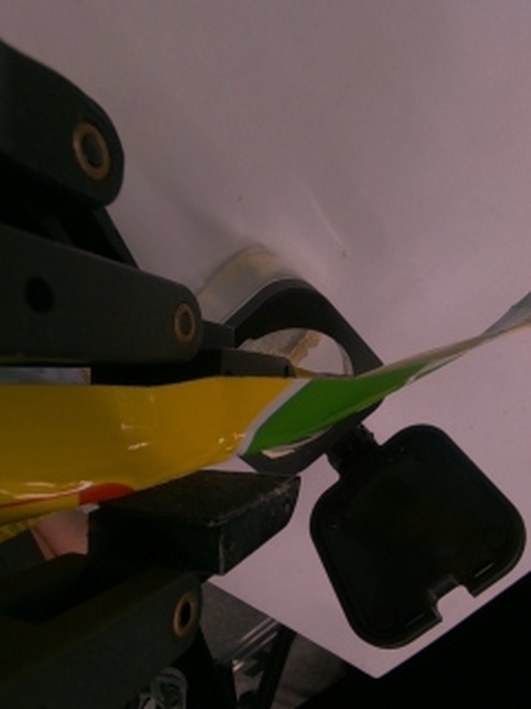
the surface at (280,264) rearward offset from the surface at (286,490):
0.15 m
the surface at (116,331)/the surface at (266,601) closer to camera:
The surface at (116,331)
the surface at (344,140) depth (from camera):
0.24 m
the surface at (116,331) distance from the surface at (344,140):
0.22 m
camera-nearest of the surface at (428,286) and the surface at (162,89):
The surface at (162,89)
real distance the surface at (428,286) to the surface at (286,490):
0.21 m
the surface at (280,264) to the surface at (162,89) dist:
0.10 m
